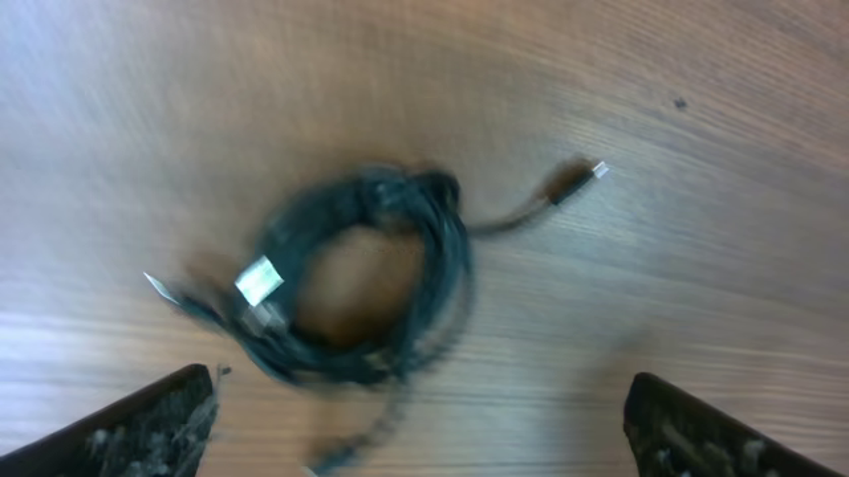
(1) After mirroring the image top-to-bottom, which would appear higher, the small white tag located at (256,281) or the plug located at (577,184)?
Solution: the small white tag
(2) If this image were projected onto a thin screen and watched from behind the screen, would the small white tag located at (256,281) appear to the right or left of the plug located at (577,184)?
Solution: right
(3) Which side of the image centre has room free of the plug located at (577,184), right or left?
Solution: left
(4) For a grab at the centre of this view, which way would the grab be too far relative to the small white tag located at (256,281), right or left?
Solution: right
